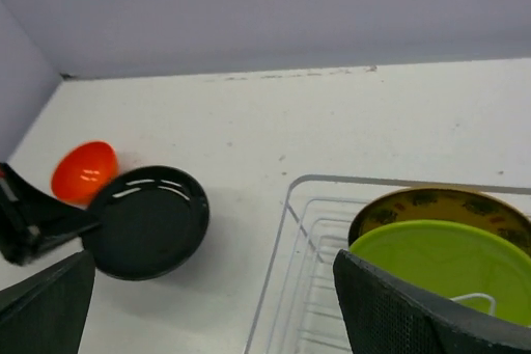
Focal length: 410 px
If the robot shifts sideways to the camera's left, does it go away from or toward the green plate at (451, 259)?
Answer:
away from
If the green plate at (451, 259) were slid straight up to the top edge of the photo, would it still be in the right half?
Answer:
yes
